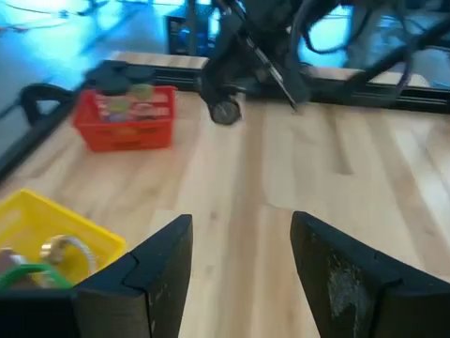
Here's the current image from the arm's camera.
Prompt: After a horizontal flip (left swapped with right), which half of the image would the part of the yellow basket located at column 26, row 219 be in, right or left?
Response: right

Prompt: Which way should the red basket located at column 128, row 135 be pushed to move it toward the nearest side edge of the photo, left or right?
Response: left

Prompt: Suppose the image is mirrored across its vertical midline. Is the red basket located at column 128, row 135 then right or left of centre?
Response: right

